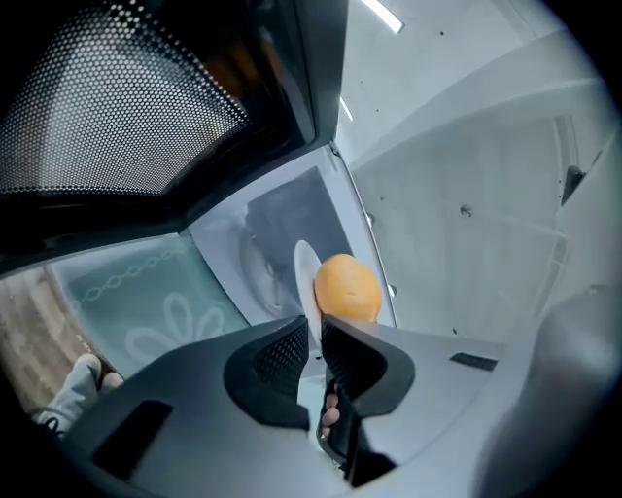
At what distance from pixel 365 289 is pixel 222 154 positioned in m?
0.167

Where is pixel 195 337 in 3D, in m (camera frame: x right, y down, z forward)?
(-0.154, 0.122, 0.143)

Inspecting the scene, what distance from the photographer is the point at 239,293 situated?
0.217 metres

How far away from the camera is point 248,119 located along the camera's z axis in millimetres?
83

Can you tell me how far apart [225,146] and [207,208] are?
0.094m

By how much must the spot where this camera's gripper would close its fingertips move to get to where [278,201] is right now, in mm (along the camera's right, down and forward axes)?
(-52, -109, 69)

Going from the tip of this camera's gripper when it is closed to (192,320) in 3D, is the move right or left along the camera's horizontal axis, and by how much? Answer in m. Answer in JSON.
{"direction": "left", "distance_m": 0.169}

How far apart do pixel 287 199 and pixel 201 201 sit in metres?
0.101

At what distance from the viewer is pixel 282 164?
0.146 metres

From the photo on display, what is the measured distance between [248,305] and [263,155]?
222 millimetres

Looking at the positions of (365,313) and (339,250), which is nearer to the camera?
(365,313)

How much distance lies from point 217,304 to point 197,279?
0.051m

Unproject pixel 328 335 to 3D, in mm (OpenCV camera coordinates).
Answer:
(10, 62, 92)

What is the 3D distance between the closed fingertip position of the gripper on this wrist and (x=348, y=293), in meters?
0.025

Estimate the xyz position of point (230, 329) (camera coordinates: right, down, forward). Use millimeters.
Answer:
(-135, 138, 205)

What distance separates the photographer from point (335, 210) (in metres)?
0.176

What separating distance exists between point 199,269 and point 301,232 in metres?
0.172

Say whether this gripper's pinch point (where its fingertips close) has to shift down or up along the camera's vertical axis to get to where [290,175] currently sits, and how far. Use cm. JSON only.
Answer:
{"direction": "up", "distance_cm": 13.7}

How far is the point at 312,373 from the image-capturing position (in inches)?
9.48

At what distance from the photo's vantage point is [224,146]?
0.317ft

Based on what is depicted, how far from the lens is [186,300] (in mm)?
155

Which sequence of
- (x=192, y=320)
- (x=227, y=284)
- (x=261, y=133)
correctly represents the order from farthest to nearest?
(x=227, y=284), (x=192, y=320), (x=261, y=133)

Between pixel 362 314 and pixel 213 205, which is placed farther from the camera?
pixel 213 205

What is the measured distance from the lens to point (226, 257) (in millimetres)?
202

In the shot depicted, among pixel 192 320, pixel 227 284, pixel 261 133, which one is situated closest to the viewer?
pixel 261 133

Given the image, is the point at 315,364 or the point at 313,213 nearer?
the point at 313,213

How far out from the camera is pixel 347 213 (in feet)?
0.573
